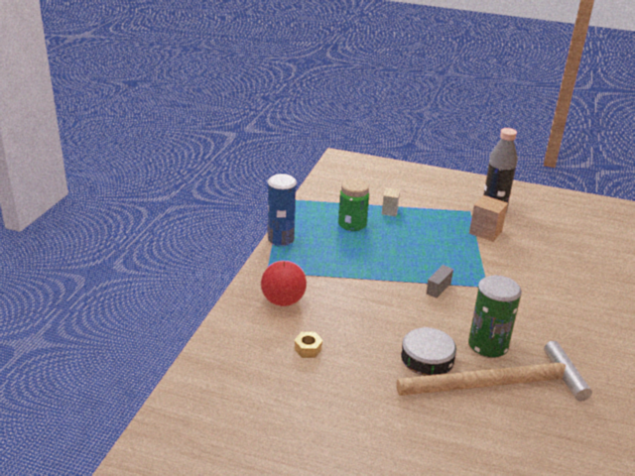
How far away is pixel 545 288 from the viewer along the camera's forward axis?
138.3 cm

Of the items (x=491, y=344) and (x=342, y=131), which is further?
(x=342, y=131)

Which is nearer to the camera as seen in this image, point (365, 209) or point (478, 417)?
point (478, 417)

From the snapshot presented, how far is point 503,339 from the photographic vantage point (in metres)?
1.188

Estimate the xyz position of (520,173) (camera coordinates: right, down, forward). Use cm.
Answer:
(90.3, -28.9, 334.6)

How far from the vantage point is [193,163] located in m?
3.291

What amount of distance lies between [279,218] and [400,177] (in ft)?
1.385

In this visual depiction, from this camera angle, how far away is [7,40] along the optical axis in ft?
8.163

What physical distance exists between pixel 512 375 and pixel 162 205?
206.3 centimetres

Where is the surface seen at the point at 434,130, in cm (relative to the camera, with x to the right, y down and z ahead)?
(57.4, -53.0, 370.2)

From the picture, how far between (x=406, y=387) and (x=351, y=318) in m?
0.200

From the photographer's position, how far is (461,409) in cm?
111.1

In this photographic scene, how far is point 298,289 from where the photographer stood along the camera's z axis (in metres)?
1.268

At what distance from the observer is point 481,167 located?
11.089ft

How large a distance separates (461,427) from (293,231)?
53.5cm

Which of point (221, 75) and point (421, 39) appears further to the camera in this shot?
point (421, 39)

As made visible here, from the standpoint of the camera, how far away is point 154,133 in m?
3.533
